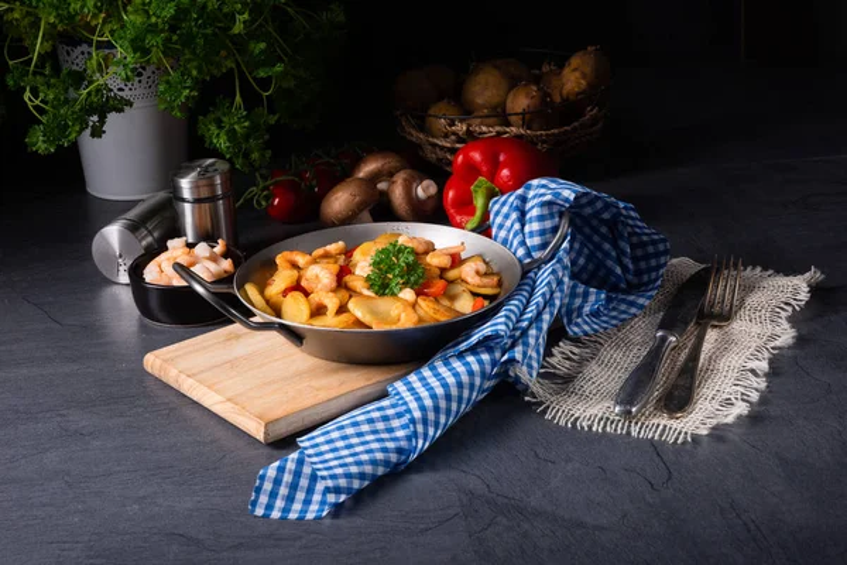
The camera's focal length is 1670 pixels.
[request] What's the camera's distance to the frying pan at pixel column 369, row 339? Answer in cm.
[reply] 143.5 centimeters.
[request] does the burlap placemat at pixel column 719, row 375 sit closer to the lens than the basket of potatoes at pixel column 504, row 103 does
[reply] Yes.
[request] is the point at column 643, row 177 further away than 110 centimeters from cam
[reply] Yes.
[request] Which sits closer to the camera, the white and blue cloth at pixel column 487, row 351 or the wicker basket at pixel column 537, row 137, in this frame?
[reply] The white and blue cloth.
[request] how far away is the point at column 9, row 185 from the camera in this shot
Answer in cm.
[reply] 211.8 centimeters.
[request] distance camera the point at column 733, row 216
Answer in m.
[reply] 1.919 meters.
